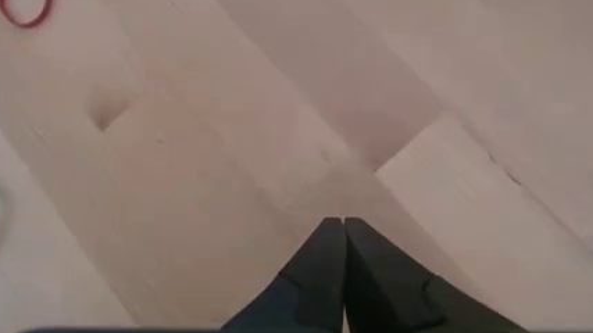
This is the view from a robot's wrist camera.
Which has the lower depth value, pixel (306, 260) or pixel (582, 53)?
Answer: Pixel (306, 260)
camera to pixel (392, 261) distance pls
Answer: 8.1cm
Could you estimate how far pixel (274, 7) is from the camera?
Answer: 23.7cm
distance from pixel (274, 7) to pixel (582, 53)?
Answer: 14.9cm
